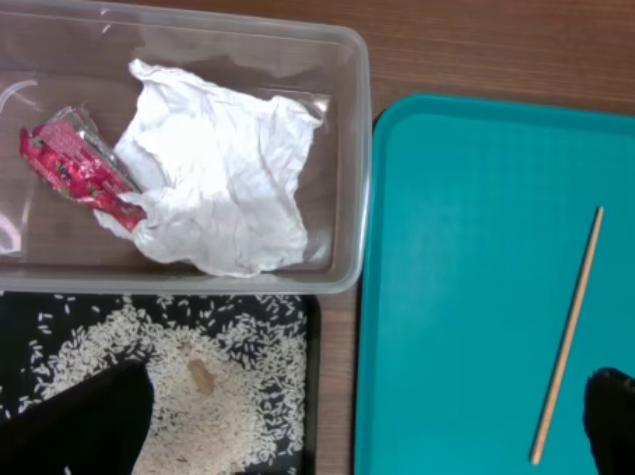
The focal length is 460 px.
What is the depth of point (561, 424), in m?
0.411
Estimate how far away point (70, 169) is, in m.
0.343
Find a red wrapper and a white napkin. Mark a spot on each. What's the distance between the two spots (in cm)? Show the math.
Red wrapper: at (66, 152), depth: about 34.3 cm
White napkin: at (211, 147), depth: about 37.3 cm
Difference in the image plane: about 10.1 cm
Depth difference = 37.3 - 34.3 = 3.0 cm
Straight-line distance = sqrt(difference in the image plane^2 + depth difference^2) = sqrt(10.1^2 + 3.0^2) = 10.5 cm
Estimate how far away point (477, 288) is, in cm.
41.3
